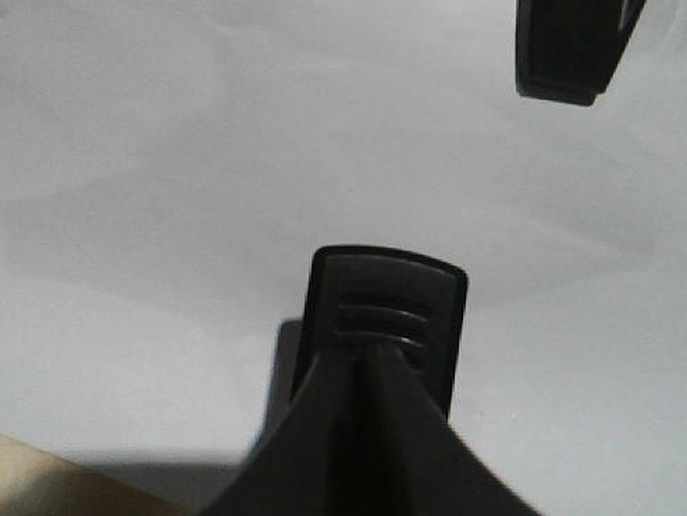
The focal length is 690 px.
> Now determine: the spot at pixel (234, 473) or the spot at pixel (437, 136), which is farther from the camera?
spot at pixel (437, 136)
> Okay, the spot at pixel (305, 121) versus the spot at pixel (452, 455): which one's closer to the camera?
spot at pixel (452, 455)
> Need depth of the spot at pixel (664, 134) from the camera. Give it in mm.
251
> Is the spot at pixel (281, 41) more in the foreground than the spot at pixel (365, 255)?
no
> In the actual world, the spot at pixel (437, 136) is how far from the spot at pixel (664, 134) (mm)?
84
